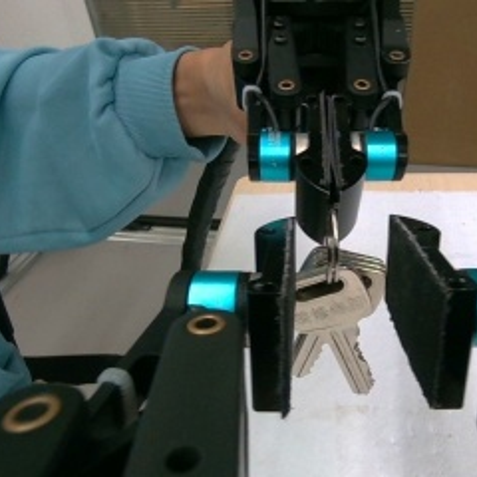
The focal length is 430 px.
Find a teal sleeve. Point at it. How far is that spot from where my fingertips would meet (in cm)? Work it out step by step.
Where the fingertips would meet: pixel (331, 263), depth ≈ 11.2 cm
Teal sleeve: pixel (32, 146), depth ≈ 30.3 cm
Ahead = object depth − fingertip depth = 30.3 − 11.2 = 19.1 cm
Right of the fingertips ≈ -19.6 cm
Down from the fingertips ≈ -7.1 cm
Straight-line distance = √(ahead² + right² + down²) = √(19.1² + (-19.6)² + (-7.1)²) = 28.3 cm
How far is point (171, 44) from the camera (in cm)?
211.4
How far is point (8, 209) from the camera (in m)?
0.33
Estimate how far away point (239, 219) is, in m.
0.54
